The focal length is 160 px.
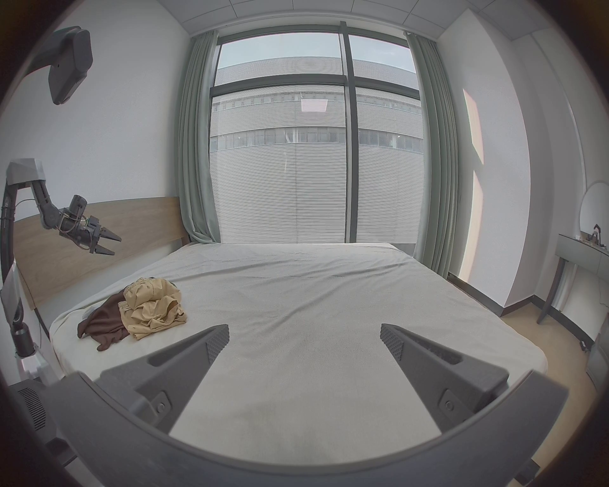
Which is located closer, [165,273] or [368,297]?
[368,297]

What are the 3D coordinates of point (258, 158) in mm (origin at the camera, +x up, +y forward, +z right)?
(823, 1440, -434)

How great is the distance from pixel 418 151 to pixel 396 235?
886 mm

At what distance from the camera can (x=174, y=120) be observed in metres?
1.10

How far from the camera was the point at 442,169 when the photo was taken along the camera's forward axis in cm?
118.0

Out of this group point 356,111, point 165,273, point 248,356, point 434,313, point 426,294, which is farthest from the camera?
point 356,111

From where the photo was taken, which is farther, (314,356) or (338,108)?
(338,108)

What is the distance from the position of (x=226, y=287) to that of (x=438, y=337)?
2.792ft

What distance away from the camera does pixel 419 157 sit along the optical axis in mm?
1293

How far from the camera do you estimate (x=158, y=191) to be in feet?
3.57

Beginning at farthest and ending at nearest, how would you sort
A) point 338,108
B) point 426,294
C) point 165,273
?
point 338,108 → point 165,273 → point 426,294

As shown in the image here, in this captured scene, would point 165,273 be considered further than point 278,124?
No

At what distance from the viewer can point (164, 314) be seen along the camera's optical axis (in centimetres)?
43.5

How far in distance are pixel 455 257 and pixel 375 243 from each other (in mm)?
912

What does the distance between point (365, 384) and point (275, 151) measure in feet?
5.58

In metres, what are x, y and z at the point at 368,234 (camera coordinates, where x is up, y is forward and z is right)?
(0.085, 1.480, 0.606)

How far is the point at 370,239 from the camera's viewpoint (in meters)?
1.49

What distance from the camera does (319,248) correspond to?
1311 millimetres

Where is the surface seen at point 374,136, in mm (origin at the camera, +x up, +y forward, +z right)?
(993, 1278, 649)

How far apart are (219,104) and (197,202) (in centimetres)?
109.6

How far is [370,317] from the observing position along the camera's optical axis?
1.695 feet

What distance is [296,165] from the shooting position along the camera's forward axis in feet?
4.80

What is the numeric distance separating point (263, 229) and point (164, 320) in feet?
4.08
